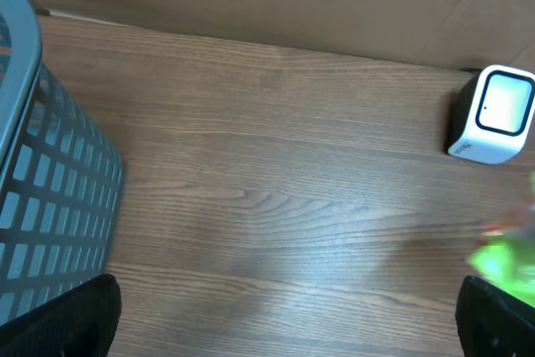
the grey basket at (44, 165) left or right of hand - Left.
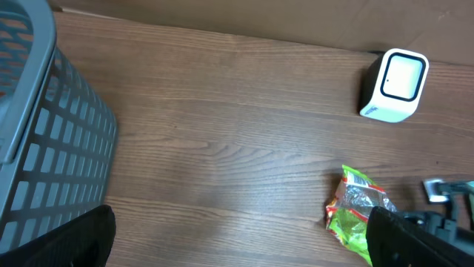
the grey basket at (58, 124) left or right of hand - Left.
